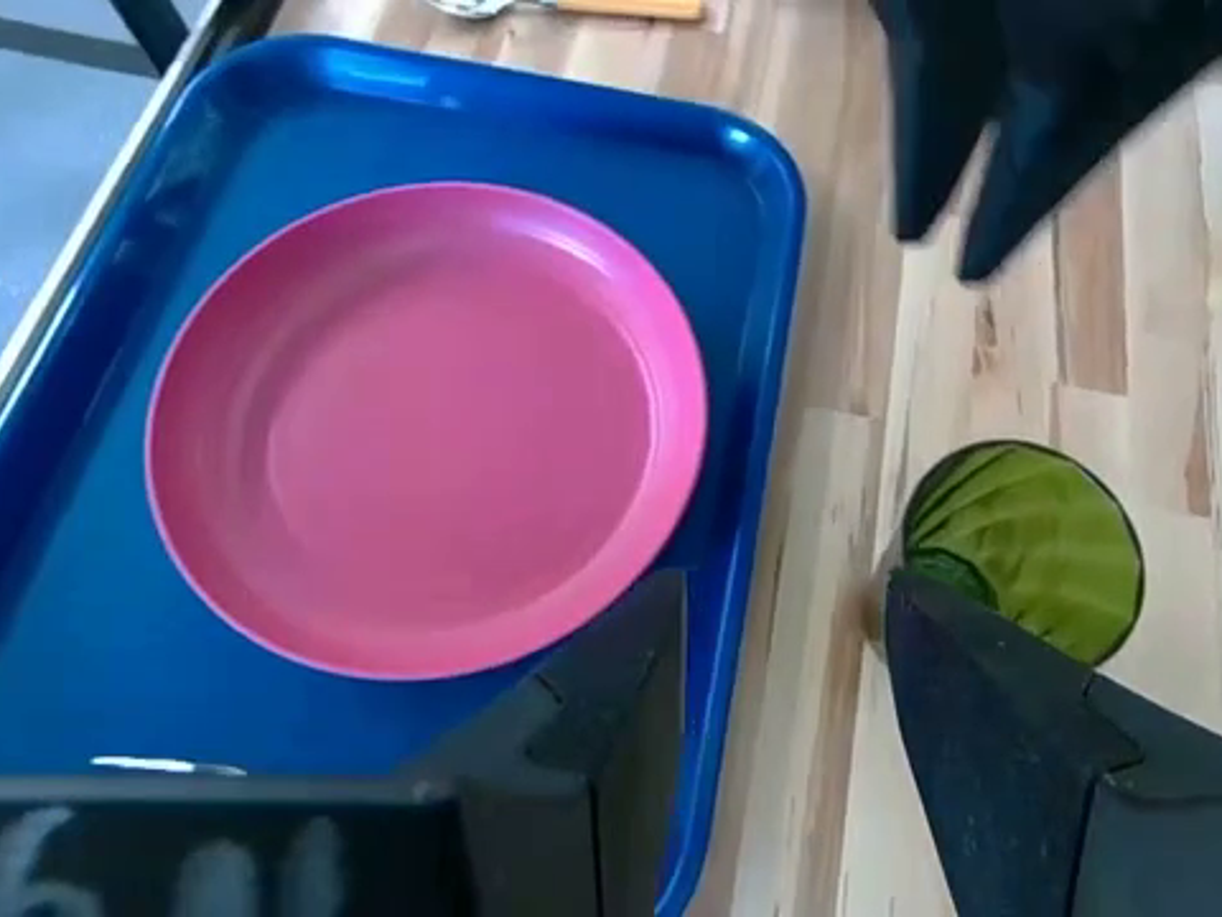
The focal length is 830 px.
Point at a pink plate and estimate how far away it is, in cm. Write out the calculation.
Position in the image: (423, 449)
Opposite edges: (148, 487), (702, 376)
Size in the image = sqrt((702 - 148)^2 + (487 - 376)^2) = 565 px
True size: about 25.1 cm
Distance from the camera = focal length * true size / size in the image = 830 * 25.1 / 565 = 36.9 cm
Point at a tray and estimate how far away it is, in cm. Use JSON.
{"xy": [72, 663], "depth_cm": 36.2}
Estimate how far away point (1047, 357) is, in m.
0.463
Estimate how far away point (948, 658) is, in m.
0.084
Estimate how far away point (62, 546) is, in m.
0.381
